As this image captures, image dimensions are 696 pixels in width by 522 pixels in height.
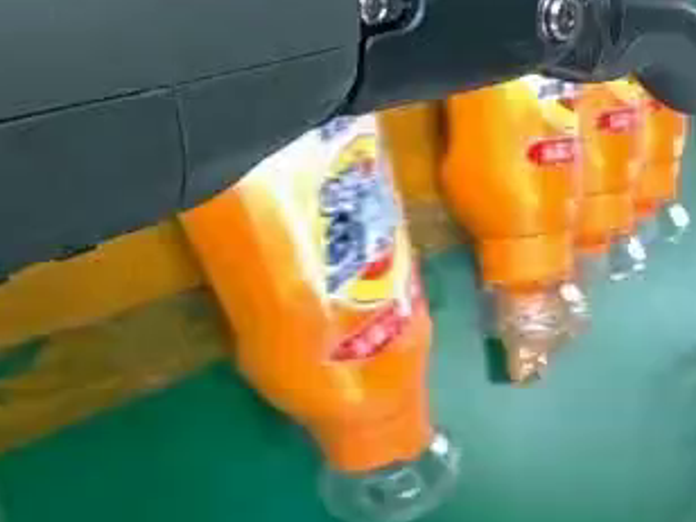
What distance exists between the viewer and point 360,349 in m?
0.38

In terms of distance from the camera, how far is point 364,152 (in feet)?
1.24

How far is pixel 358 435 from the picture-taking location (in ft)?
1.33

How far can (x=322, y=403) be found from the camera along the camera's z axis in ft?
1.27

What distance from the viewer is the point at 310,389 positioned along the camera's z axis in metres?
0.38

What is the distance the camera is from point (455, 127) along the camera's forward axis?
1.655 ft

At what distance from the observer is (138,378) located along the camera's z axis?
363 millimetres

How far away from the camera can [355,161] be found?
37.4 centimetres
